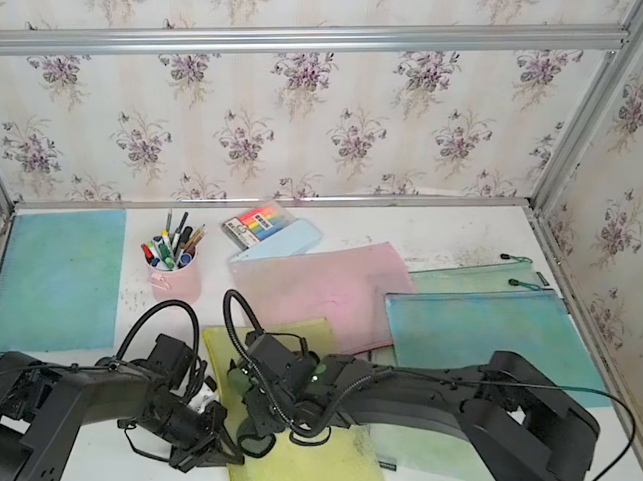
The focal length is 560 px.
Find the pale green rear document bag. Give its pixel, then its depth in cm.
(505, 277), 110.6 cm
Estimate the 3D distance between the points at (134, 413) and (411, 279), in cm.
63.4
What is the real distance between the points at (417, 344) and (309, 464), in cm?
29.6
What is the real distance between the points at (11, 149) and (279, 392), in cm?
80.9
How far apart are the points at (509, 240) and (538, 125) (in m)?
0.24
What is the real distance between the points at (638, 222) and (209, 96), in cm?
81.4
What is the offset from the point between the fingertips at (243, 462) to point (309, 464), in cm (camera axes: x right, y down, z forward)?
10.2, 0.4, 0.1
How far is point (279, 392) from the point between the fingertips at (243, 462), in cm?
21.6
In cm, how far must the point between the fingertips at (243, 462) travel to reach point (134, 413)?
26.3
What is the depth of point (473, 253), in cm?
115.4
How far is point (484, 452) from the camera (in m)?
0.50
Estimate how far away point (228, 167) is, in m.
1.22
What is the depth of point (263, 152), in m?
1.19
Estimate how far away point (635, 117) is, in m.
0.99
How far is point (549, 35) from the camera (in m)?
0.98
